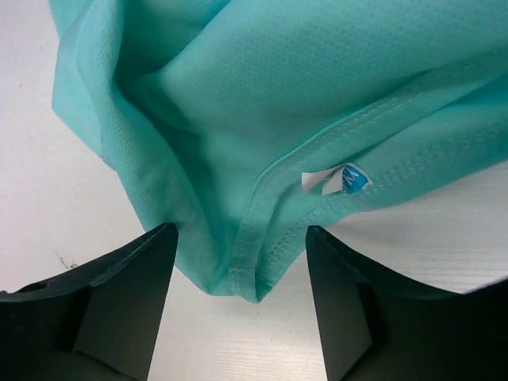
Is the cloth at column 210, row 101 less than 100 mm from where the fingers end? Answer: yes
